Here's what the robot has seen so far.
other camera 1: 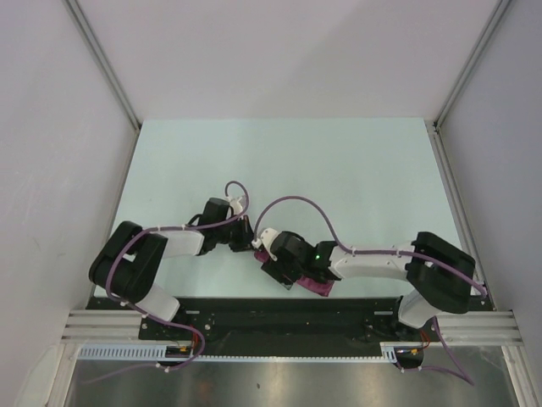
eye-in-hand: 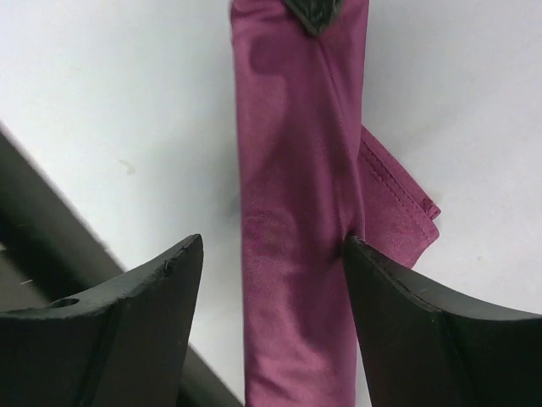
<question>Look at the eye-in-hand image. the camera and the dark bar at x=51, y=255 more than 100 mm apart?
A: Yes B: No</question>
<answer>A: Yes</answer>
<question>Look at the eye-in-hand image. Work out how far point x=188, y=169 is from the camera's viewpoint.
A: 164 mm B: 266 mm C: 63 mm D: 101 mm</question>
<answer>A: 164 mm</answer>
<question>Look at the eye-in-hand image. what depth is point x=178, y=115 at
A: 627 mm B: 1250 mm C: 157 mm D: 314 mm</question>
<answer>C: 157 mm</answer>
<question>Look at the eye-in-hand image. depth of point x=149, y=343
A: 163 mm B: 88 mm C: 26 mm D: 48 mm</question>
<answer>B: 88 mm</answer>
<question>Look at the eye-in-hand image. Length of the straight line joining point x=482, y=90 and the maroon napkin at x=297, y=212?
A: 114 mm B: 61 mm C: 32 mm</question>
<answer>A: 114 mm</answer>
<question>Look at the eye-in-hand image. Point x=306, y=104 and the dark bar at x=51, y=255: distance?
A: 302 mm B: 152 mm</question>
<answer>B: 152 mm</answer>
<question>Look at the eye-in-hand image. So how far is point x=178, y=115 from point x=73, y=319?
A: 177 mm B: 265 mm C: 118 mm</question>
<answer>C: 118 mm</answer>
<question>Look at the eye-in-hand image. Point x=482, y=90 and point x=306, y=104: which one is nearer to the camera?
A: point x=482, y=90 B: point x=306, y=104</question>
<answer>B: point x=306, y=104</answer>
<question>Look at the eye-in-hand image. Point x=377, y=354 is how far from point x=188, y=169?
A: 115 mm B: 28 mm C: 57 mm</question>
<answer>A: 115 mm</answer>
